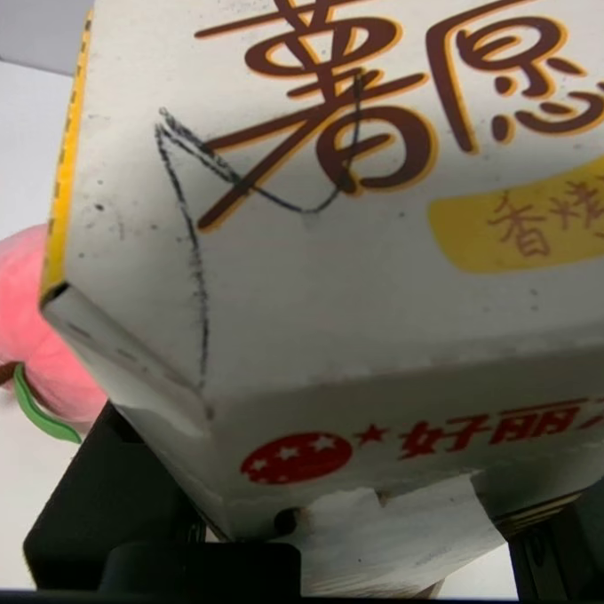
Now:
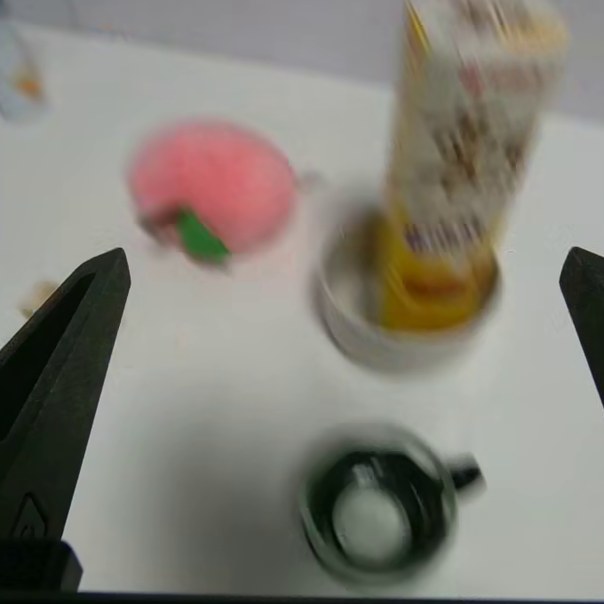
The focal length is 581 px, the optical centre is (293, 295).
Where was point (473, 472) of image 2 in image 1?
out of view
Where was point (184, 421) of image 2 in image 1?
out of view
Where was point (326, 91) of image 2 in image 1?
hidden
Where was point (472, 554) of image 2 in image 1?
out of view
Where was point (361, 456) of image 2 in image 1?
out of view
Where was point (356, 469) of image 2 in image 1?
out of view
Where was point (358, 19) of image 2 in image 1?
hidden
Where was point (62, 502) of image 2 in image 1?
on the gripper
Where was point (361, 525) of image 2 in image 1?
out of view
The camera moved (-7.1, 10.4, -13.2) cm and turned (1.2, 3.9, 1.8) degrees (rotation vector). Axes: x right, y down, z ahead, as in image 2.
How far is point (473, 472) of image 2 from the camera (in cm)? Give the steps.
Same point in image 1: out of view, so can't triangulate
Depth ≈ 31.9 cm
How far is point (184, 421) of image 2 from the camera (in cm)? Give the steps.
Same point in image 1: out of view, so can't triangulate
Depth ≈ 36.9 cm
